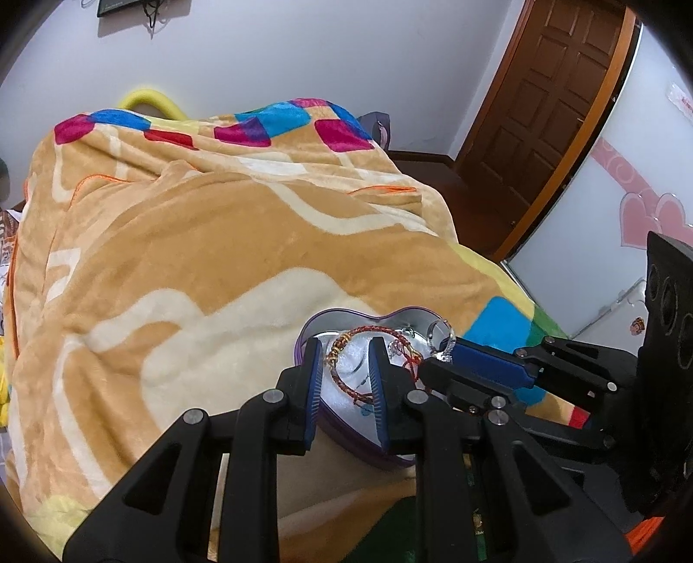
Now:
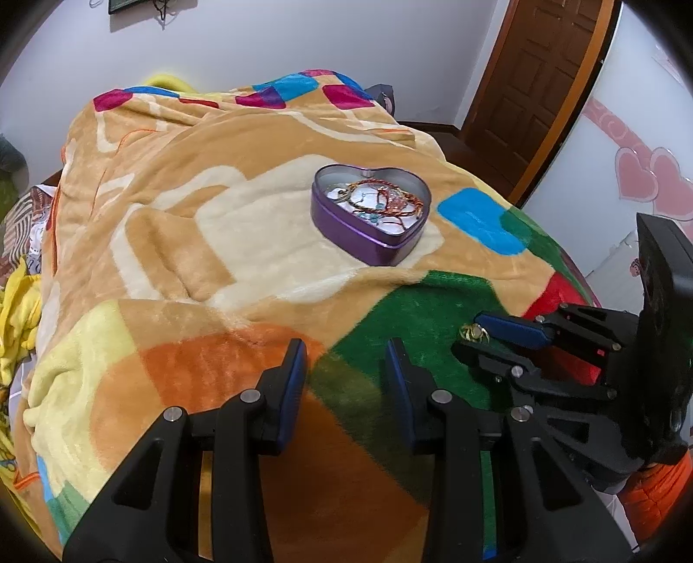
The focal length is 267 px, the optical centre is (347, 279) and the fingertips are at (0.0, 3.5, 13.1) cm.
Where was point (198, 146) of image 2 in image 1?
[137, 247]
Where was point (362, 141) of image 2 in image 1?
[364, 231]
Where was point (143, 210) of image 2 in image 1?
[78, 356]
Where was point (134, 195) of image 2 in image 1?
[70, 317]
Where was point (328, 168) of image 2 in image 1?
[323, 315]
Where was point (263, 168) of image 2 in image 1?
[225, 296]
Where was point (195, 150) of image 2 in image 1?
[134, 255]
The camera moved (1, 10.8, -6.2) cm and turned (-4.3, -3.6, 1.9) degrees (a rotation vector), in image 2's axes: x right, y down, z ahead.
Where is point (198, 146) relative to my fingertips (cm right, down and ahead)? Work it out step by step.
Match in image 1: (137, 247)
Lens distortion: too large to triangulate
Depth by eye ≈ 22.3 cm
Right of the camera ≈ -15.7 cm
Down from the camera ≈ -14.0 cm
Offset = (right, down, depth) − fingertips = (-15.7, -14.0, 22.3) − (0.0, 3.5, 13.1) = (-15.7, -17.5, 9.2) cm
Would the fingertips close on that exact spot? no
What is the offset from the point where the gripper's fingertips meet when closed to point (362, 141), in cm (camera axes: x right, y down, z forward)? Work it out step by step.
Match in image 1: (364, 231)
Lens distortion: too large to triangulate
Depth by eye ≈ 29.8 cm
Right of the camera ≈ 1.9 cm
Down from the camera ≈ -17.0 cm
Offset = (right, down, depth) − fingertips = (1.9, -17.0, 29.8) − (0.0, 3.5, 13.1) = (1.9, -20.5, 16.7) cm
Would the fingertips close on that exact spot? no
